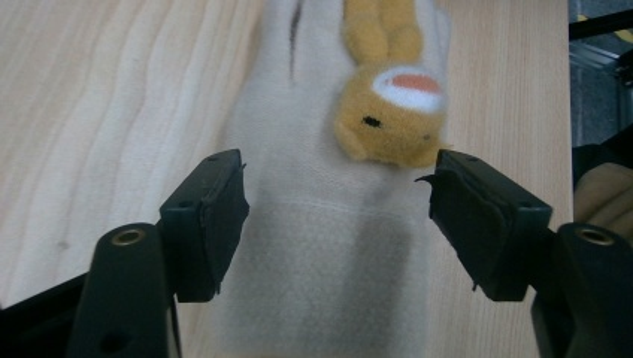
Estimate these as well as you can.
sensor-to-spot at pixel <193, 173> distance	3.4 inches
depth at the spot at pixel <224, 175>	3.4 inches
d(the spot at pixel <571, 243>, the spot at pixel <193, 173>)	3.5 inches
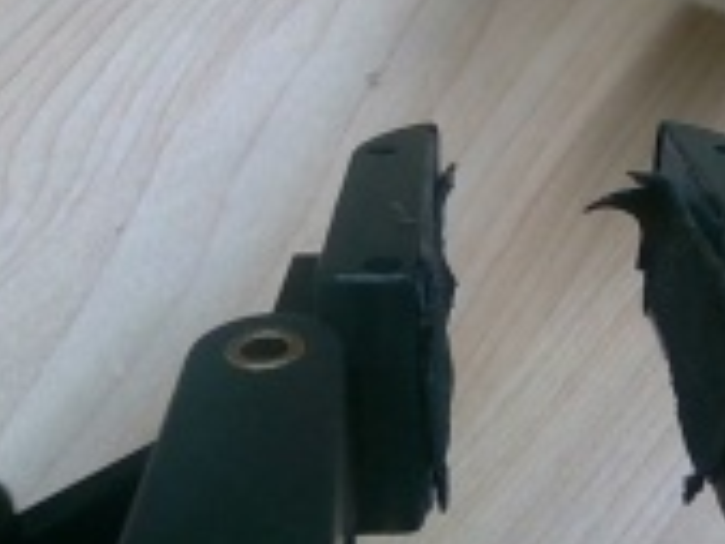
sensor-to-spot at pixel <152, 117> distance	7.9 inches
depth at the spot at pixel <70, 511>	2.9 inches
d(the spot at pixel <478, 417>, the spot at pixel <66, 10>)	4.9 inches
